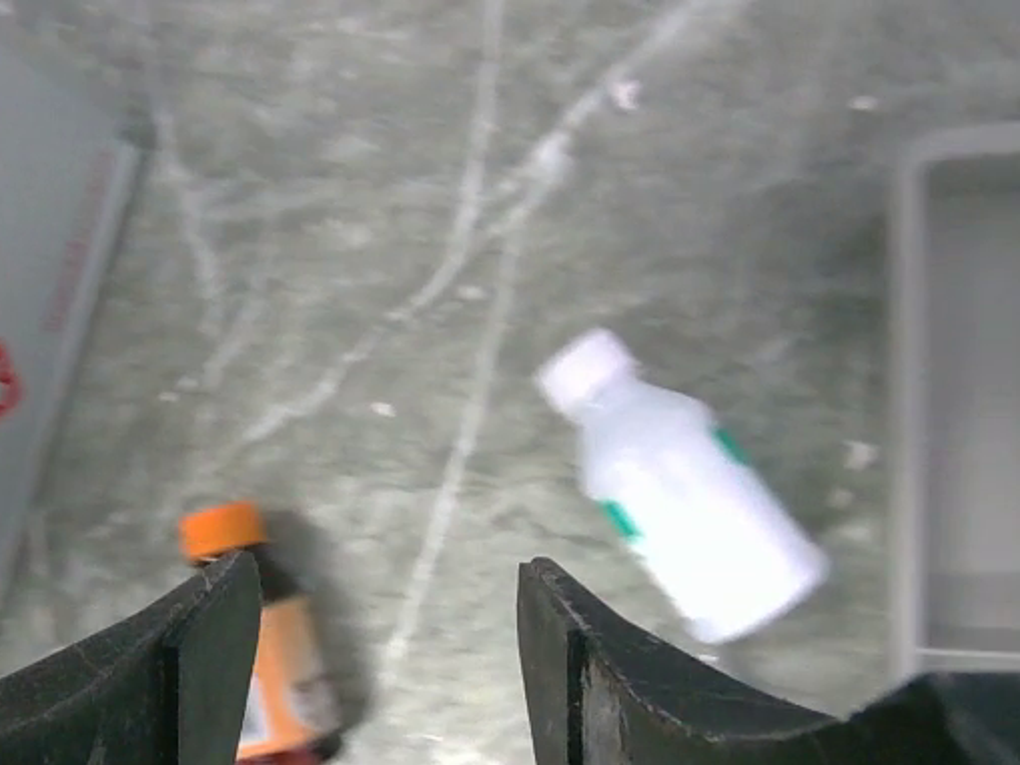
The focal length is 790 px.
**With the gripper opened to 2.2 cm, will the white bottle at (712, 535) fit between the fingers?**
No.

**How big is the white bottle at (712, 535) along its longest side (centimetres)?**
10.1 cm.

**Could you estimate how far the grey divided tray at (970, 185) is from the camera (centimetres)?**
23.2 cm.

